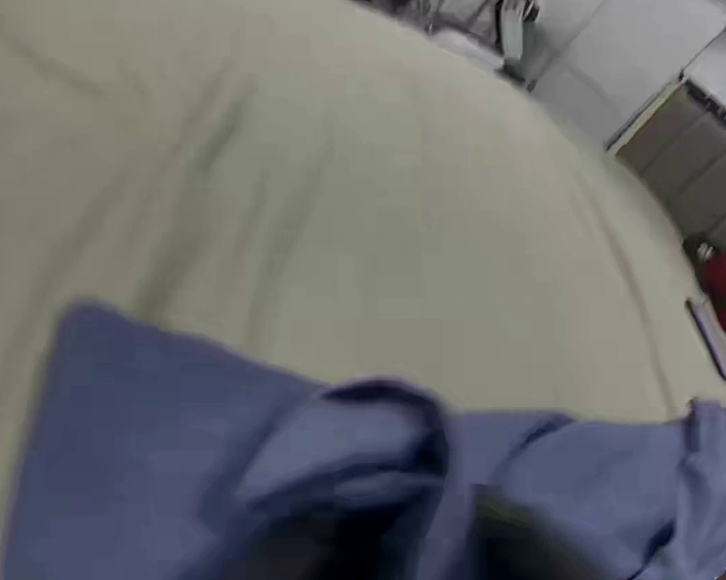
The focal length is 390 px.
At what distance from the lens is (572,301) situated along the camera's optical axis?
0.278 meters

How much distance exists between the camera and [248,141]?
0.219m

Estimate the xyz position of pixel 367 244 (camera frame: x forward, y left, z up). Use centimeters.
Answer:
(20.6, -0.2, 2.4)

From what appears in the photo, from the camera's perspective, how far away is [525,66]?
2911 mm

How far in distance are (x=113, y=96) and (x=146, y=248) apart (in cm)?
13.0

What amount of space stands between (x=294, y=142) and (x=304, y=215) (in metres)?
0.069

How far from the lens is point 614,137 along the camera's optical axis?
223.3 cm

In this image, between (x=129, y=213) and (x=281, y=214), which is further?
(x=281, y=214)

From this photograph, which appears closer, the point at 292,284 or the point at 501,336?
the point at 292,284

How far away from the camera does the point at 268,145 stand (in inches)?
8.84

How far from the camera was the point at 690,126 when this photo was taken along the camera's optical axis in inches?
32.06

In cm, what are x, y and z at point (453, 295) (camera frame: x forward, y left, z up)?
(21.1, -5.0, -0.3)

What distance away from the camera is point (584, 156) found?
729 mm

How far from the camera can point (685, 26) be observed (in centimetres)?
162.8

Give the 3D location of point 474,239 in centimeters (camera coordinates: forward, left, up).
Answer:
(26.2, -7.7, 3.6)

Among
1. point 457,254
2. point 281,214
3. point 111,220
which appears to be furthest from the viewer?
point 457,254

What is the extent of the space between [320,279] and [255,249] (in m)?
0.033

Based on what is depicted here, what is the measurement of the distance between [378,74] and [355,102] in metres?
0.119

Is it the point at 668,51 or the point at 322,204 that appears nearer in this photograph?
the point at 322,204

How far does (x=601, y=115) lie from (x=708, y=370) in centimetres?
267.7

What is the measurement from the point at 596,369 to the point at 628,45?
3.133m

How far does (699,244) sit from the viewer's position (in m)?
0.692

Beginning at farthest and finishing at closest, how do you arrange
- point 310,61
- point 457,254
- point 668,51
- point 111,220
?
point 668,51 > point 310,61 > point 457,254 > point 111,220
